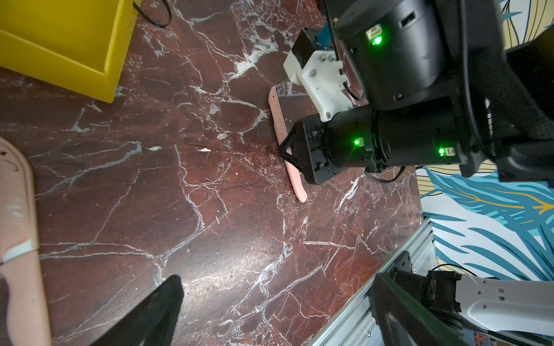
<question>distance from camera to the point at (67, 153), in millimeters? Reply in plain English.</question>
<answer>Relative to the camera, the point at (67, 153) sits at a depth of 161 mm.</answer>
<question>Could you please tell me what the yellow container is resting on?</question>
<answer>The reddish-brown tabletop</answer>
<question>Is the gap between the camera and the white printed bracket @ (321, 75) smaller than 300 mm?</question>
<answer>Yes</answer>
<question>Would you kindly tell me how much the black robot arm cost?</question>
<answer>I'm sorry, but the photo doesn't show what the robot arm cost.</answer>
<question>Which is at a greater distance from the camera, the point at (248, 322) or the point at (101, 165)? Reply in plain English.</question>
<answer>Of the point at (248, 322) and the point at (101, 165), the more distant from the viewpoint is the point at (248, 322).</answer>
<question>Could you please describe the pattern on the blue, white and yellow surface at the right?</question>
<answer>A leafy, plant-like pattern</answer>
